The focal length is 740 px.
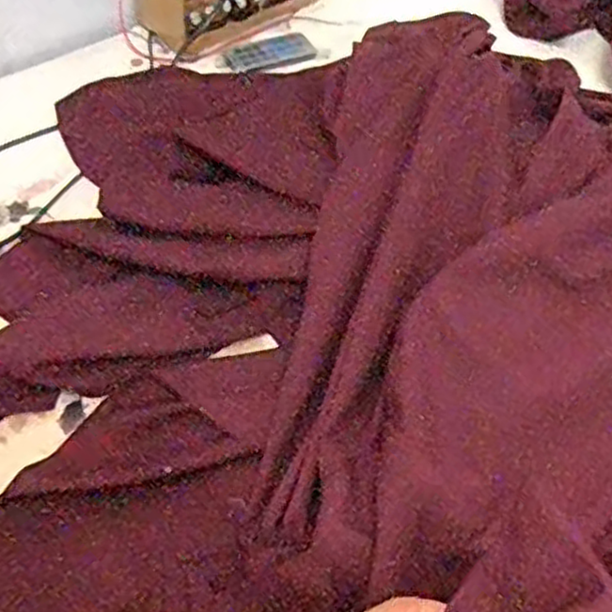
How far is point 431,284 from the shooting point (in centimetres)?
45.1

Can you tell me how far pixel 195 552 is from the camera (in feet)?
1.30

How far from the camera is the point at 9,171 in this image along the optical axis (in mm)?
588

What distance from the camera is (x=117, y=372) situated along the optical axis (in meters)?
0.47

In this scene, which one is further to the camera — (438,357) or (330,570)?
(438,357)

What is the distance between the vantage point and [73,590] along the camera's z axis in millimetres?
384

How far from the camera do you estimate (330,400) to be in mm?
432

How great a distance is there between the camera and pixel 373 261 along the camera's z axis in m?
0.47

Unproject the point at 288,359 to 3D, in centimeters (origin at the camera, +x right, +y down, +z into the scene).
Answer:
(-1.1, 3.4, 46.3)

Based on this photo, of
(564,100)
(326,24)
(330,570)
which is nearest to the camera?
(330,570)

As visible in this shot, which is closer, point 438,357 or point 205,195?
point 438,357

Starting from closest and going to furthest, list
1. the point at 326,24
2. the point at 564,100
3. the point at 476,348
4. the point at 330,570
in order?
the point at 330,570, the point at 476,348, the point at 564,100, the point at 326,24

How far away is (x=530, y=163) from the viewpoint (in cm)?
48.9

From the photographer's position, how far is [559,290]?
431mm

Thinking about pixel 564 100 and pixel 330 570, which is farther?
pixel 564 100

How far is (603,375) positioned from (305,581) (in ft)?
0.63

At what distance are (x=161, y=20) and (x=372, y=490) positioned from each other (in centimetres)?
53.9

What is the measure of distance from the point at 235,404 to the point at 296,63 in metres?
0.38

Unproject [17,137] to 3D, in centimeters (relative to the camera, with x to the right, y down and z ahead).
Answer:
(-24.3, -14.2, 61.9)

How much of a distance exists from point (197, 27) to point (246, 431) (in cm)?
42.5

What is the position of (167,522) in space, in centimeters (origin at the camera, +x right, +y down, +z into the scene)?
(-7.6, 11.9, 40.9)

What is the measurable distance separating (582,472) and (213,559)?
196mm

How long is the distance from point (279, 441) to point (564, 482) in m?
0.16
